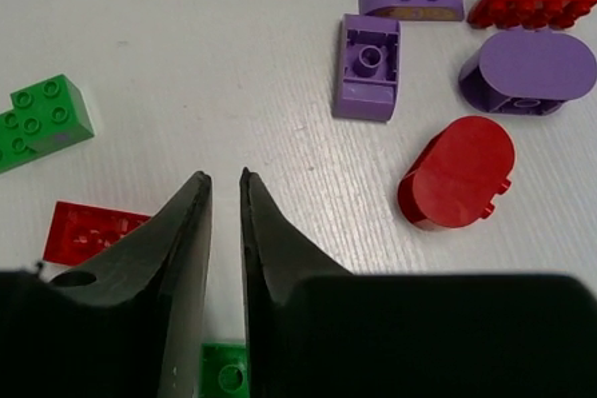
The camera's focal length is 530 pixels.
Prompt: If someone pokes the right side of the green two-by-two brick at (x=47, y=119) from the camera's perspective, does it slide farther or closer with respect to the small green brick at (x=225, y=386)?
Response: farther

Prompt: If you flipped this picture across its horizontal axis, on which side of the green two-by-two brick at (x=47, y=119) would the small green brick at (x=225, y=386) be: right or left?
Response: right

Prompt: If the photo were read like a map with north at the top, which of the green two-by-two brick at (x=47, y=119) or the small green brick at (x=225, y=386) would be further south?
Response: the small green brick

